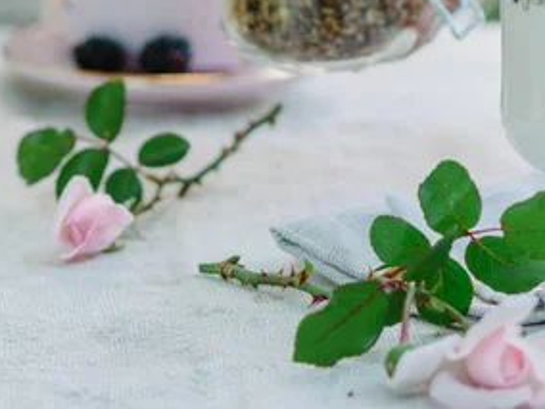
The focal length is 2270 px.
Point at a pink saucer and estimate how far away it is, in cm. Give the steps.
Location: (142, 89)
Edge pixels: (4, 54), (269, 96)
Size in pixels = √((269 − 4)² + (96 − 54)²) = 268 px
Physical size ≈ 13.5 cm
Distance from the camera = focal length × physical size / size in pixels = 2270 × 13.5 / 268 = 114.3 cm
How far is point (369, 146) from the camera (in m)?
1.076
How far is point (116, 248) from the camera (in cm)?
94.4
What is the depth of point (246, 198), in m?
1.005
